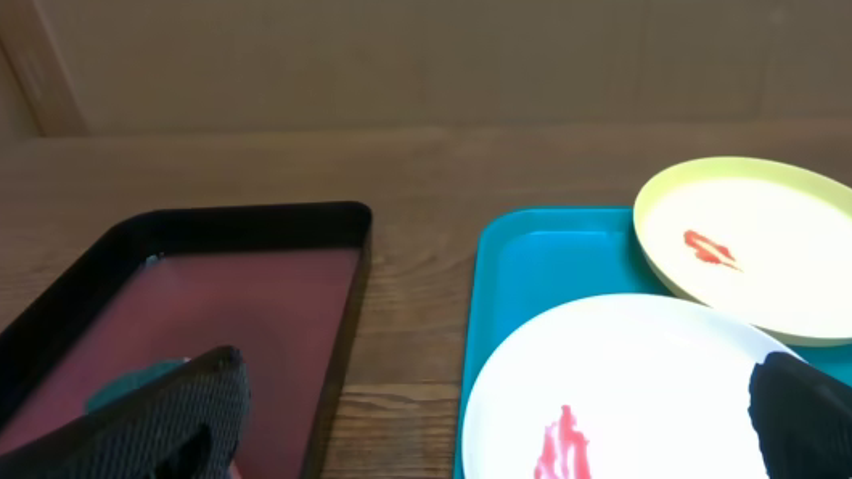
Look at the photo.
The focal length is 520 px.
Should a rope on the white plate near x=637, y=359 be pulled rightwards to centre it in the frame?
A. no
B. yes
A
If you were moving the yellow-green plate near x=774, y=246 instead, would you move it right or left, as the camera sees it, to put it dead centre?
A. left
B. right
A
